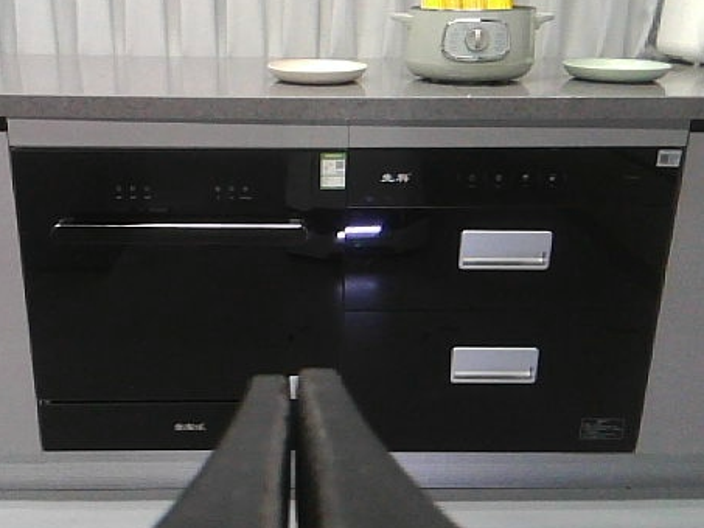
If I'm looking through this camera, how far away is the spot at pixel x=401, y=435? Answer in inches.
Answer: 61.4 in, roughly.
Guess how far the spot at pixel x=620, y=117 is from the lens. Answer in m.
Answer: Approximately 1.334 m.
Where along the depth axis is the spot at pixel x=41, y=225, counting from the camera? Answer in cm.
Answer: Looks like 132.9 cm.
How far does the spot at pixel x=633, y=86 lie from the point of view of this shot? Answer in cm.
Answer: Roughly 144.2 cm.
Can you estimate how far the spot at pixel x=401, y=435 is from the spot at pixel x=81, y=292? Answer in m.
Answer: Roughly 0.683 m in a straight line.
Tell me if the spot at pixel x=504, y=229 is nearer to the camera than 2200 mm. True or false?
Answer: true
